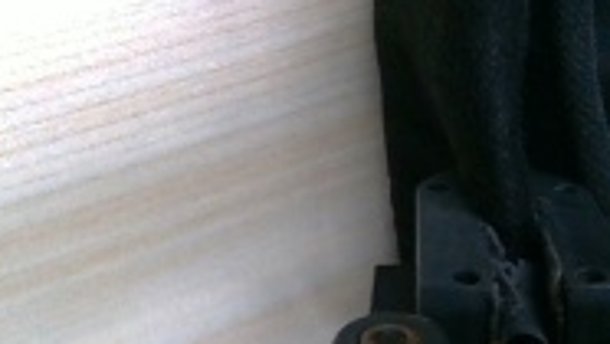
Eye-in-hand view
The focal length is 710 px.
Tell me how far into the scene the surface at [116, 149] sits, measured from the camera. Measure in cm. Looking through the camera, the surface at [116, 149] is about 13 centimetres away.
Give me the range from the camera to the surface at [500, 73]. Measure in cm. Relative to the camera, the surface at [500, 73] sits at a depth of 9 centimetres.
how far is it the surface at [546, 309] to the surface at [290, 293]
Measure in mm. The surface at [290, 293] lies at a distance from the surface at [546, 309] of about 66 millimetres.
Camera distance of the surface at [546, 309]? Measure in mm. The surface at [546, 309] is at a depth of 82 millimetres.
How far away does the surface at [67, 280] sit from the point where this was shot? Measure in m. The distance between the lens and the surface at [67, 280] is 0.13 metres.
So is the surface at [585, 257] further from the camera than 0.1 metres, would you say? No.
